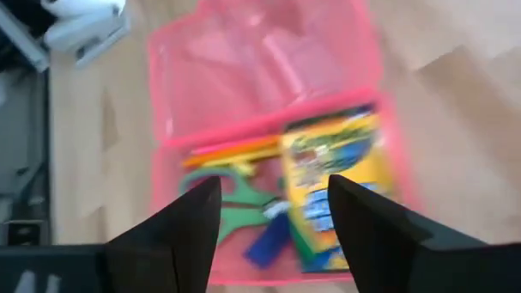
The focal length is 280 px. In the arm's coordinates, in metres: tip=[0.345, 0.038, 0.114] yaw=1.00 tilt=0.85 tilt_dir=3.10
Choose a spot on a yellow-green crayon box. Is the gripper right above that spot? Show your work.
Yellow-green crayon box: pixel (313, 168)
Where the gripper would land: (345, 211)
Error right in the image ≈ -0.012 m
Error up in the image ≈ 0.028 m
Image right, in the arm's axes = (cos(yaw), sin(yaw)) = (cos(1.00), sin(1.00)) = (0.540, 0.841)
Image up, in the arm's axes = (-sin(yaw), cos(yaw)) = (-0.841, 0.540)
Move = error right * image right + error up * image up = -0.012 * (0.540, 0.841) + 0.028 * (-0.841, 0.540) = (-0.030, 0.005) m
Target = tip + move = (0.345, 0.038) + (-0.030, 0.005) = (0.315, 0.043) m
Length of the move = sqrt((-0.030)^2 + 0.005^2) = 0.030 m
Lined up (within 0.02 m)? 0.030 >= 0.02, so no
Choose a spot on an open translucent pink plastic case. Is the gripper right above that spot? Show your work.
Open translucent pink plastic case: pixel (263, 87)
Where the gripper would land: (345, 211)
Error right in the image ≈ -0.065 m
Error up in the image ≈ 0.122 m
Image right, in the arm's axes = (cos(yaw), sin(yaw)) = (cos(1.00), sin(1.00)) = (0.540, 0.841)
Image up, in the arm's axes = (-sin(yaw), cos(yaw)) = (-0.841, 0.540)
Move = error right * image right + error up * image up = -0.065 * (0.540, 0.841) + 0.122 * (-0.841, 0.540) = (-0.138, 0.011) m
Target = tip + move = (0.345, 0.038) + (-0.138, 0.011) = (0.207, 0.049) m
Length of the move = sqrt((-0.138)^2 + 0.011^2) = 0.138 m
Lined up (within 0.02 m)? 0.138 >= 0.02, so no
